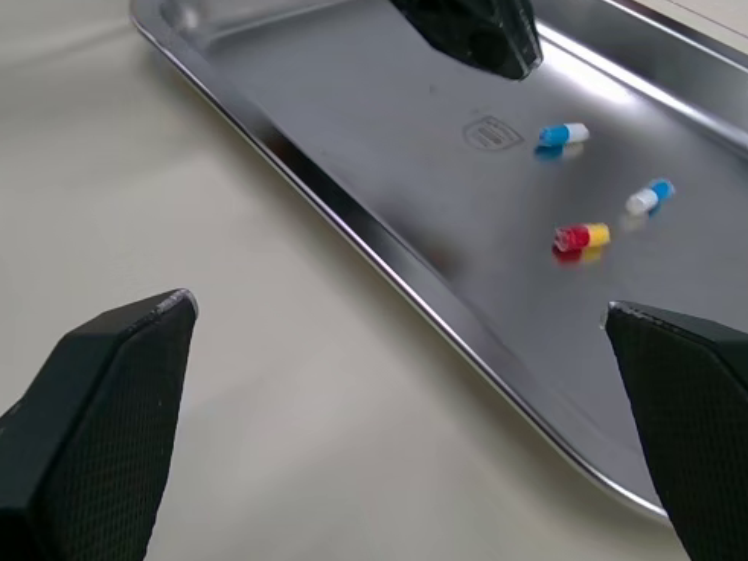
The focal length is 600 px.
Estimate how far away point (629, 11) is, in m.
0.279
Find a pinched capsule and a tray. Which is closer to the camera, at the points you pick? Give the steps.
Pinched capsule: pixel (578, 237), depth ≈ 19.9 cm
Tray: pixel (409, 145), depth ≈ 23.8 cm
Depths: 19.9 < 23.8
Closer to the camera: pinched capsule
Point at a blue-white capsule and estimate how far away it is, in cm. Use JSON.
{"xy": [567, 133], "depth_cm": 23.9}
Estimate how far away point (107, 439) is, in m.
0.066
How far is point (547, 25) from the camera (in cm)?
30.5
